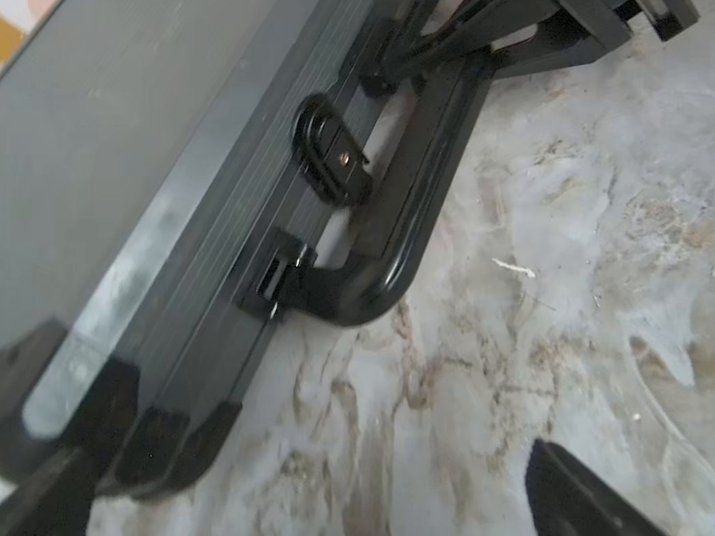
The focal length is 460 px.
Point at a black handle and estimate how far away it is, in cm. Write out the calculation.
Position in the image: (350, 293)
Endpoints: (321, 318), (490, 79)
Size in the image = √((490 − 321)² + (318 − 79)²) = 293 px
Real size ≈ 11.8 cm
Distance from the camera = focal length × real size / size in the image = 460 × 11.8 / 293 = 18.5 cm
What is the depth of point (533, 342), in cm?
18.3
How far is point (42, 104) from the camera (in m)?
0.233
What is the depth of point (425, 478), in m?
0.176
